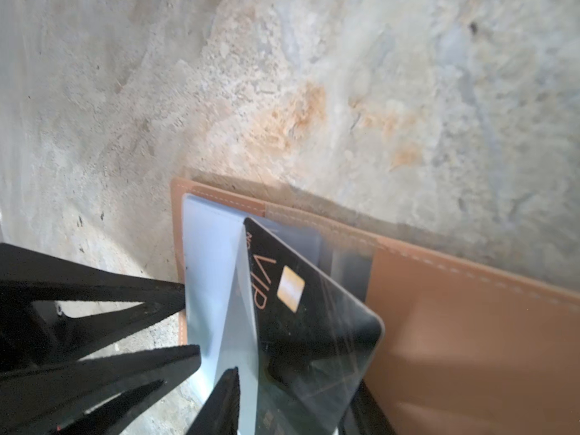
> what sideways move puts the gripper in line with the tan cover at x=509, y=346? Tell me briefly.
Roughly 5.4 centimeters right.
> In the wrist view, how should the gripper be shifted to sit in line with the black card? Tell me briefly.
0.6 centimeters right and 2.3 centimeters up, then it's aligned.
